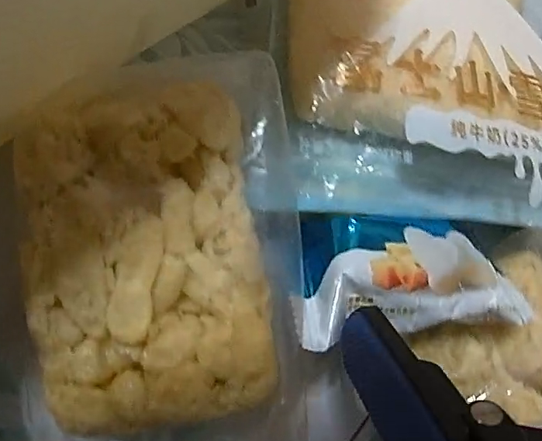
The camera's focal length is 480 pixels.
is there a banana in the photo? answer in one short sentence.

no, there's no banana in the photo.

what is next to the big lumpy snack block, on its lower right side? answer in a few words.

a blue and white packaged snack

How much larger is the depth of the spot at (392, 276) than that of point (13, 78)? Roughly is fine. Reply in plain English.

The distance from the camera to the spot at (392, 276) exceeds that to point (13, 78) by 40mm.

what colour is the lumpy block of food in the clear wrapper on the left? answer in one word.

yellow

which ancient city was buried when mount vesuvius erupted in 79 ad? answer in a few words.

pompeii, in italy

